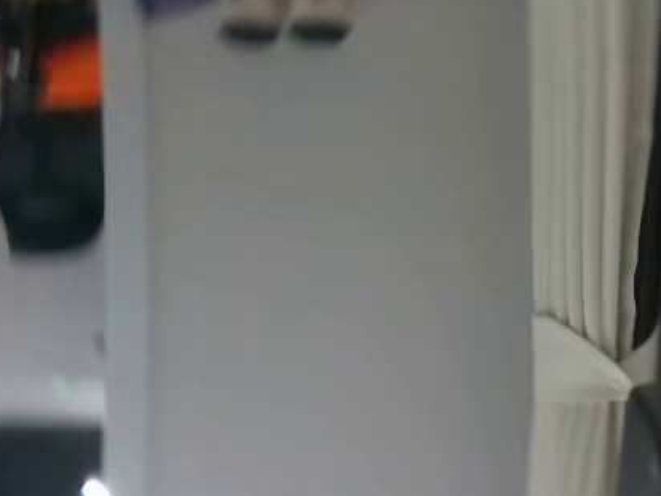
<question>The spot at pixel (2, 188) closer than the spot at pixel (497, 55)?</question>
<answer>nope</answer>
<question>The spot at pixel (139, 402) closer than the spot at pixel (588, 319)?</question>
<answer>nope</answer>
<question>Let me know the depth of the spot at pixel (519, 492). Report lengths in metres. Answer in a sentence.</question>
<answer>The spot at pixel (519, 492) sits 1.53 m from the camera.</answer>
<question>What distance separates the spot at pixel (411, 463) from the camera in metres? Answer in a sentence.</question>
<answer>The distance between the lens and the spot at pixel (411, 463) is 1.54 m.</answer>
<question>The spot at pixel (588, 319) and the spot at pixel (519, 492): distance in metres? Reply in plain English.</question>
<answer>Straight-line distance, the spot at pixel (588, 319) to the spot at pixel (519, 492): 0.41 m.</answer>
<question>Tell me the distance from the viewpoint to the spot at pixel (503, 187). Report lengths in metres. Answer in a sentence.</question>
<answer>The spot at pixel (503, 187) lies at roughly 1.48 m from the camera.</answer>
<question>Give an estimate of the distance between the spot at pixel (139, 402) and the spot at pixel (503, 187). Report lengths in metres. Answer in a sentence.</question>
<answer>The spot at pixel (139, 402) and the spot at pixel (503, 187) are 0.67 m apart.</answer>
